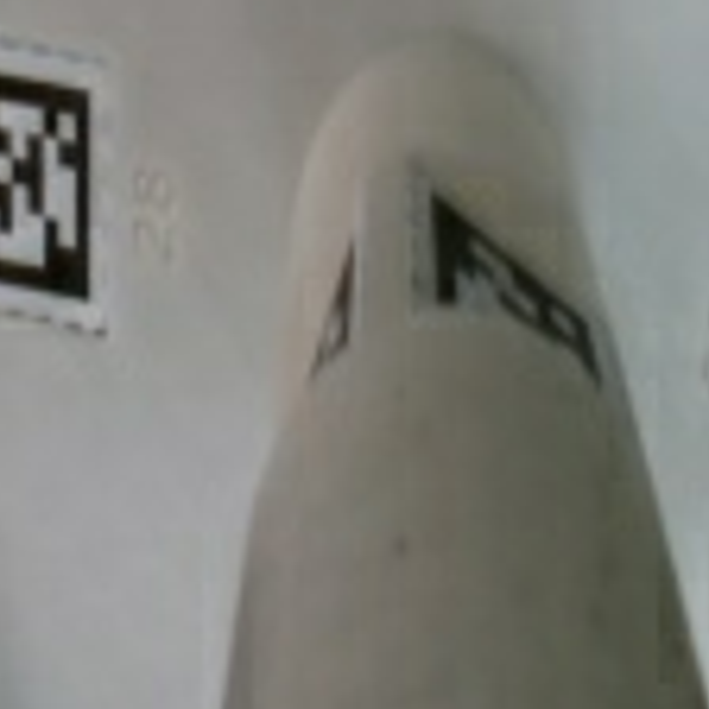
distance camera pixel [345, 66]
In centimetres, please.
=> ~14.6 centimetres
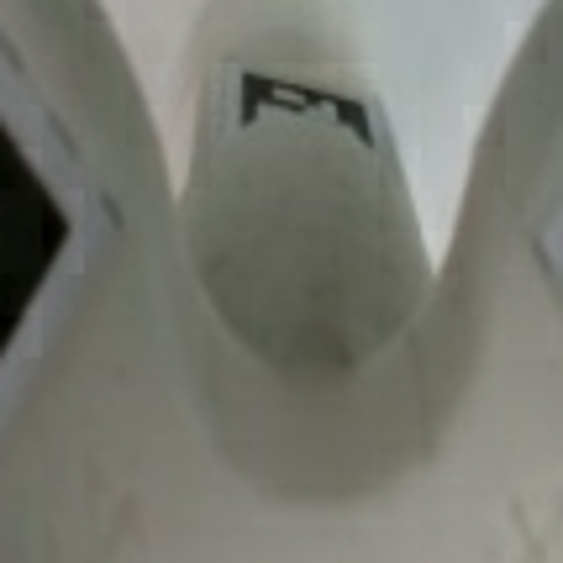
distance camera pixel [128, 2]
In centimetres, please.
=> ~16.2 centimetres
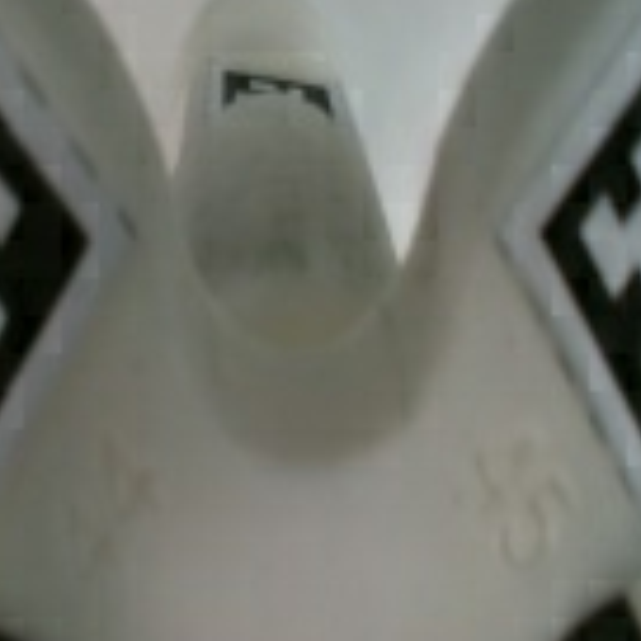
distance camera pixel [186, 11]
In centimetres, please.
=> ~16.9 centimetres
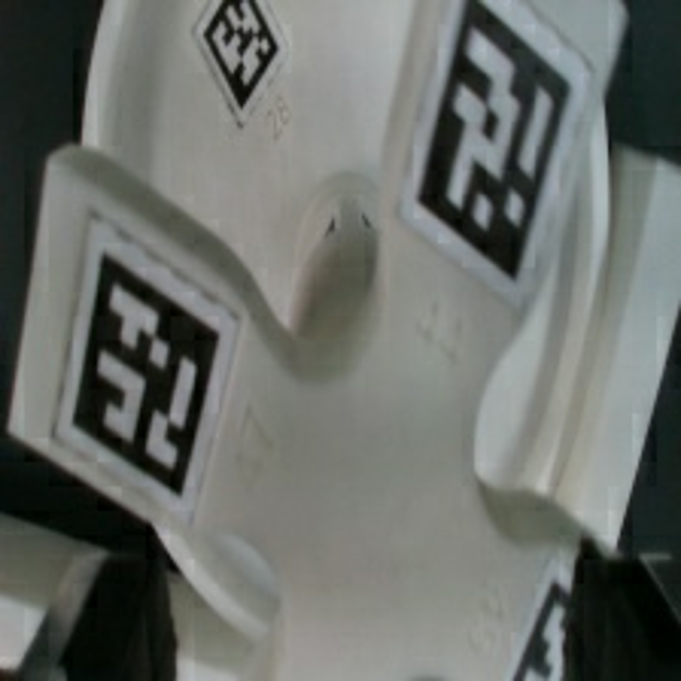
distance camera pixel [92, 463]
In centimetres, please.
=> ~8.6 centimetres
